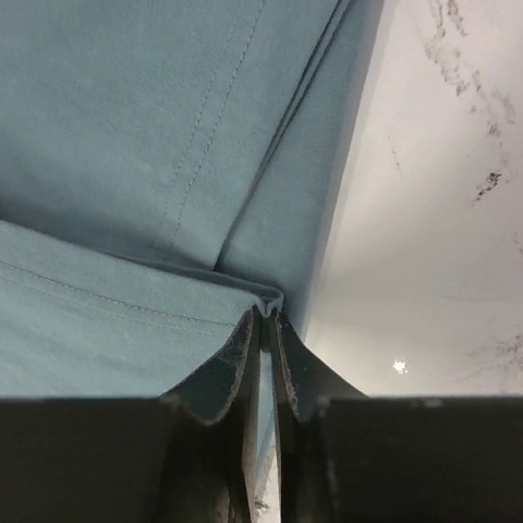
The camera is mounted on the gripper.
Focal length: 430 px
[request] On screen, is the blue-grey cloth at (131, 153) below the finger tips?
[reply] No.
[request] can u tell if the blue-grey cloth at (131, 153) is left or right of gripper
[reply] Left, I think.
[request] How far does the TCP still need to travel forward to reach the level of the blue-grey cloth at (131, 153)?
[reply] 0.045m or so.
